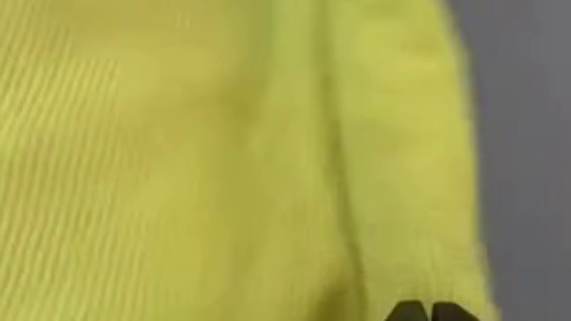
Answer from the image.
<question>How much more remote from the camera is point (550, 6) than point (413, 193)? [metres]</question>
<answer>0.07</answer>
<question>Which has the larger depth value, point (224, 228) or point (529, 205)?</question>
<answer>point (529, 205)</answer>
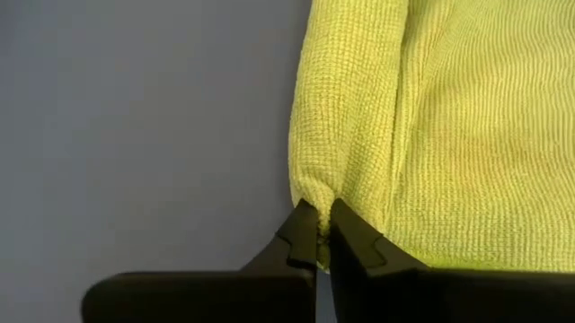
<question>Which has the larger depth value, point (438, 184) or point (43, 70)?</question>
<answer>point (43, 70)</answer>
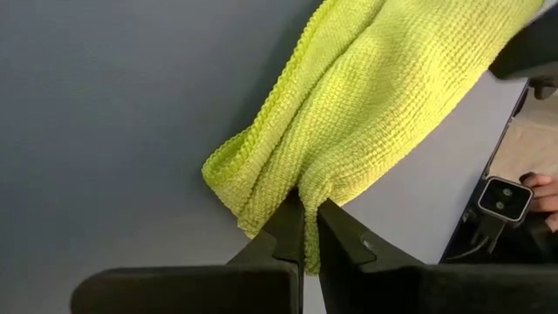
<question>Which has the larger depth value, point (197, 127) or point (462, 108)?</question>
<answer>point (462, 108)</answer>
